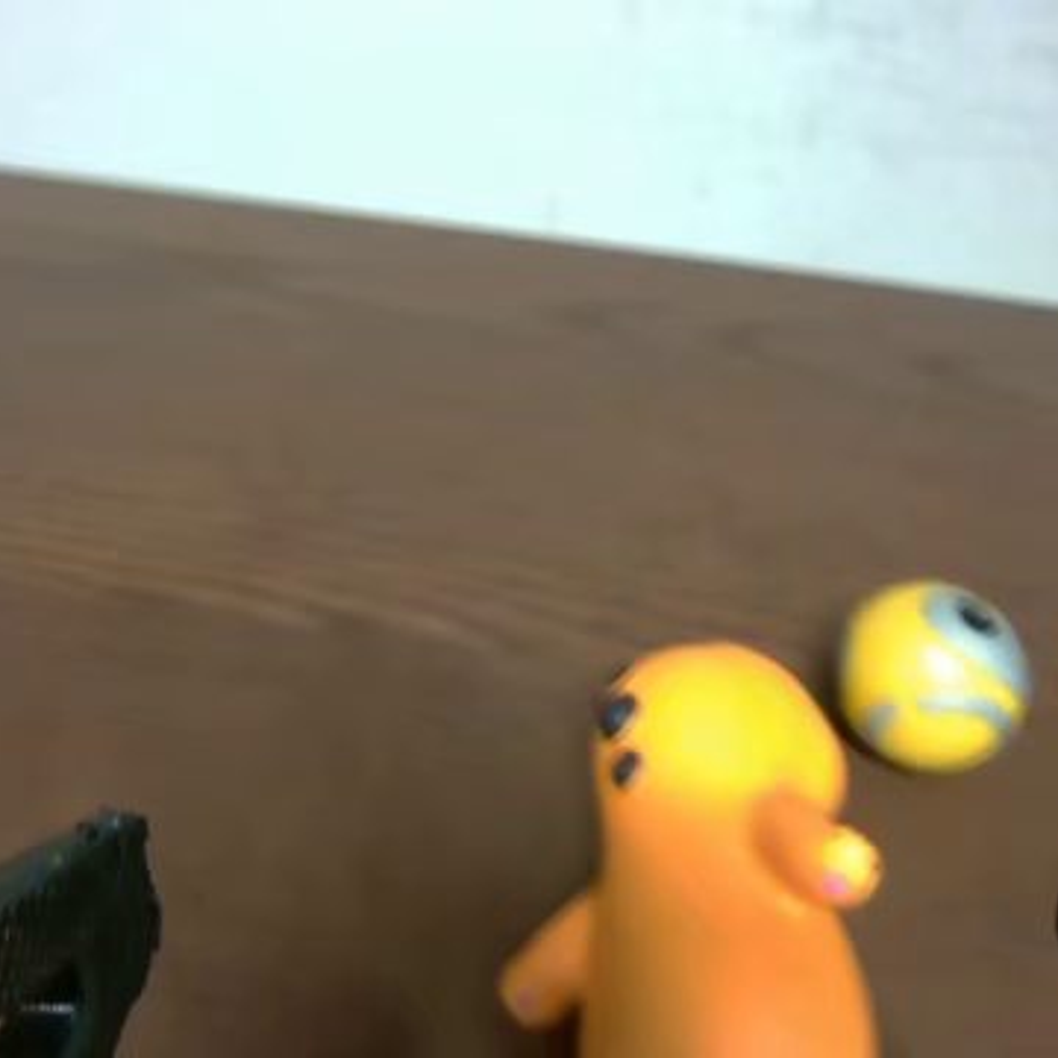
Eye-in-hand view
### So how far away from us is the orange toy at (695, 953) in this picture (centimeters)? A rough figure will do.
20 centimeters

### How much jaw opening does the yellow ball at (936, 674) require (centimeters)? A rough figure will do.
5 centimeters

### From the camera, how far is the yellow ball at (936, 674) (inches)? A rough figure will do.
11 inches

